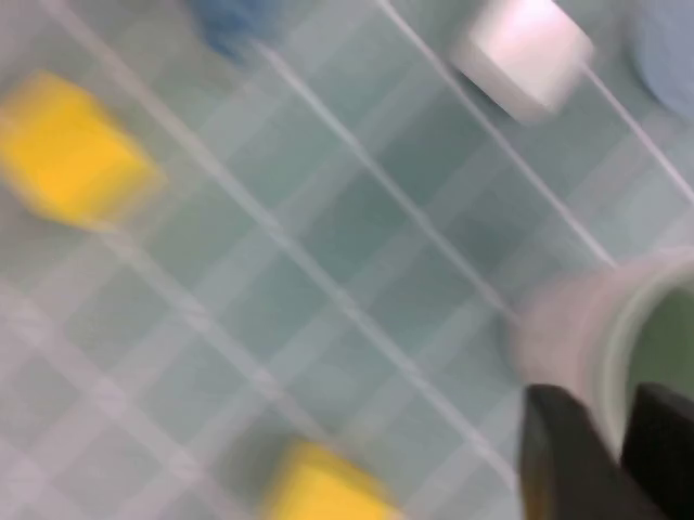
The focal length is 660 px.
1. How far is it from the point at x=489, y=423 over to the point at x=489, y=316 (inches)? Number only.
1.9
2. Give the depth of the point at x=195, y=42 relative to the camera. [inches] Number only.
11.5
3. So how much further back is the point at x=478, y=143 than the point at x=645, y=444, then (inches)? Number only.
7.9
